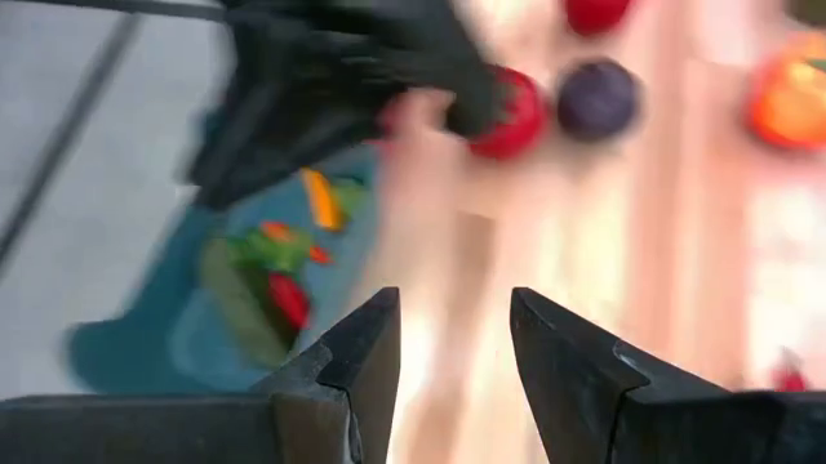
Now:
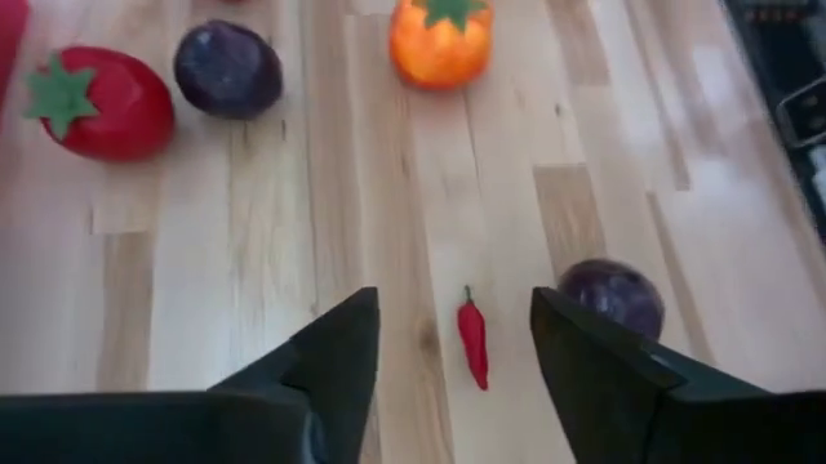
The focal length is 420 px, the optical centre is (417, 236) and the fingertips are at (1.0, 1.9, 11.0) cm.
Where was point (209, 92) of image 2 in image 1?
[582, 116]
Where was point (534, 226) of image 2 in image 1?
out of view
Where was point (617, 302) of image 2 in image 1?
out of view
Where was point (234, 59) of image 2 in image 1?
[612, 94]
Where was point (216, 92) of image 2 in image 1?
[587, 117]
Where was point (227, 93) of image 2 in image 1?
[598, 120]
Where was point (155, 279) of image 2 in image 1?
[497, 262]
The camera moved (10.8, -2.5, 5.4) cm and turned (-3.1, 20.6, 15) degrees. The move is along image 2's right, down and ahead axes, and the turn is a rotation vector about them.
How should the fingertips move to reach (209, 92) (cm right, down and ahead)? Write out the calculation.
In image 1: (582, 116)
Lens distortion: small
Corrected for the turn = (582, 116) rotated by (3.1, -20.6, -15) degrees = (389, 81)
Disparity in x = 389 - 209 = 180 px
Pixels from centre = 389 - 417 = -28 px
Depth = (focal length * move right - pixels from centre * move ahead) / disparity = (420 * 10.8 - (-28) * 5.4) / 180 = (4536 - (-151.2)) / 180 = 4687.2 / 180 = 26.0 cm
Right of the camera ≈ -13.0 cm
Down from the camera ≈ -9.1 cm
From the fingertips = (right, down, depth) - fingertips = (-13.0, -9.1, 26.0) - (1.0, 1.9, 11.0) = (-14.0, -11.0, 15.0) cm
Would closing now pinch that exact spot? no
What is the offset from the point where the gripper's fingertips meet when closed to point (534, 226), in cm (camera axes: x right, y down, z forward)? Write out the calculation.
In image 1: out of view, so can't triangulate
Depth by eye ≈ 30.2 cm
Right of the camera = (x - centre x) * depth / focal length = (534 - 417) * 30.2 / 420 = 8.4 cm
Down from the camera = (y - centre y) * depth / focal length = (226 - 236) * 30.2 / 420 = -0.7 cm
From the fingertips = (right, down, depth) - fingertips = (8.4, -0.7, 30.2) - (1.0, 1.9, 11.0) = (7.4, -2.6, 19.2) cm
Would closing now pinch that exact spot? no
